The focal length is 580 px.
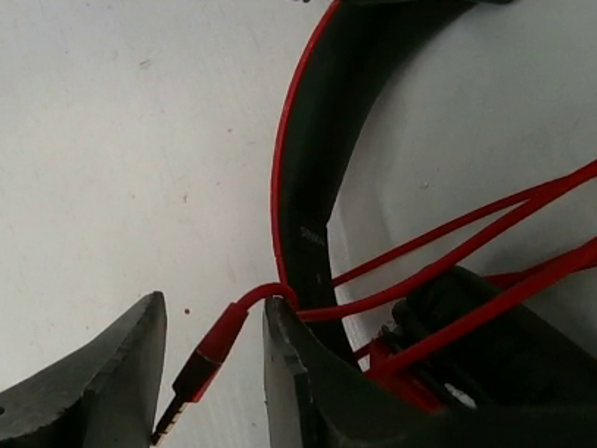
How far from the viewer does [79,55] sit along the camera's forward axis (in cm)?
27.4

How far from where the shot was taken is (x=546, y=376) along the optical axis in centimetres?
14.9

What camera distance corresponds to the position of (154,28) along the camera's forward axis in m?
0.255

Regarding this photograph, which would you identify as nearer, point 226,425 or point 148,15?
point 226,425

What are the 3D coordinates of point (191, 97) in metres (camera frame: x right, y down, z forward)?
(-0.046, -0.054, 0.244)

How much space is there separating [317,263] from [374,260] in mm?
23

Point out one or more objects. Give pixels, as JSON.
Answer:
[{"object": "cable", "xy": [519, 213]}, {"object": "plug", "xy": [204, 375]}]

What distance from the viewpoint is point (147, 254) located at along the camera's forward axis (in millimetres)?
247

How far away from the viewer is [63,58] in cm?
27.9

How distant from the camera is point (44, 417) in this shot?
6.7 centimetres

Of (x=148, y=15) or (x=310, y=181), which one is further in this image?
(x=148, y=15)

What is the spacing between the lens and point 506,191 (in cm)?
18.8

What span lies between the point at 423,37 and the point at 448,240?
0.228ft

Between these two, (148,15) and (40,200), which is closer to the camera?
(148,15)

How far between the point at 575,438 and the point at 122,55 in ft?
0.868

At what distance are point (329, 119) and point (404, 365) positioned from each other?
0.082m

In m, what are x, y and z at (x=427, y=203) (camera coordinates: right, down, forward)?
(0.043, -0.007, 0.199)

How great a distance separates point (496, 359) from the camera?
0.508ft
